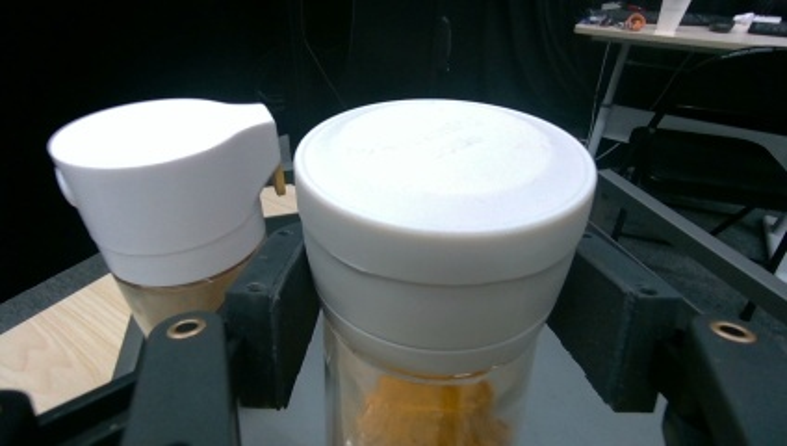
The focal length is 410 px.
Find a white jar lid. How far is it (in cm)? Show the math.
Position in the image: (446, 184)
Edges: (299, 192), (593, 192)
Span in the image = 593 - 299 = 294 px
True span ≈ 4.8 cm
Distance = focal length · true span / span in the image = 410 · 4.8 / 294 = 6.7 cm
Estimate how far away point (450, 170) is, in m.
0.07
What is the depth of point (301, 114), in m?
1.93
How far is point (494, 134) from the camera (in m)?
0.08
